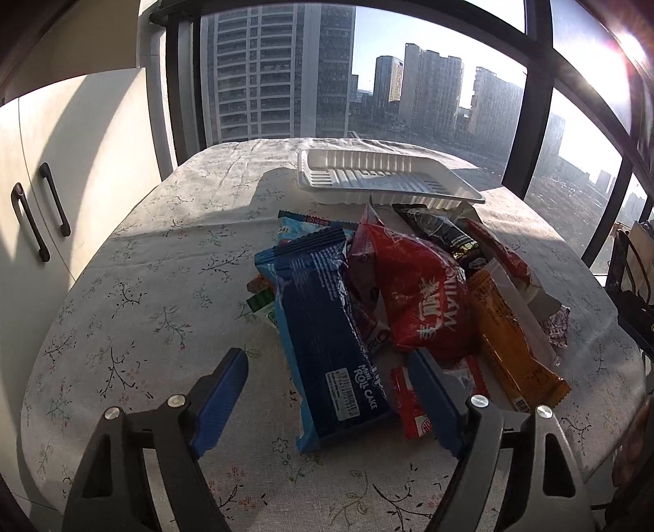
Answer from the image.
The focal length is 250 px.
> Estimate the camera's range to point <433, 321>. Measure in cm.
14.1 cm
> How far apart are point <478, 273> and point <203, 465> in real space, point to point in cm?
22.4 cm
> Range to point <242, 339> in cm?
16.3 cm
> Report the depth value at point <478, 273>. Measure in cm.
16.6 cm
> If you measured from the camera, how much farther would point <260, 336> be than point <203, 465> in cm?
6.8 cm
